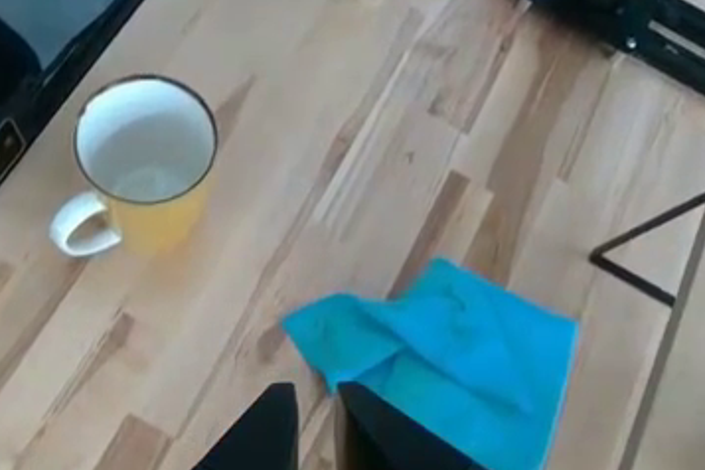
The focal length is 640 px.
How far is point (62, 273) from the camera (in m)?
0.503
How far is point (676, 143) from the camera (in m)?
0.623
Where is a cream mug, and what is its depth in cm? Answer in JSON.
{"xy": [147, 141], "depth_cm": 45.4}
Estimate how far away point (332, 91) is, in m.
0.585
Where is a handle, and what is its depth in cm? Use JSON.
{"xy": [85, 206], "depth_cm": 40.7}
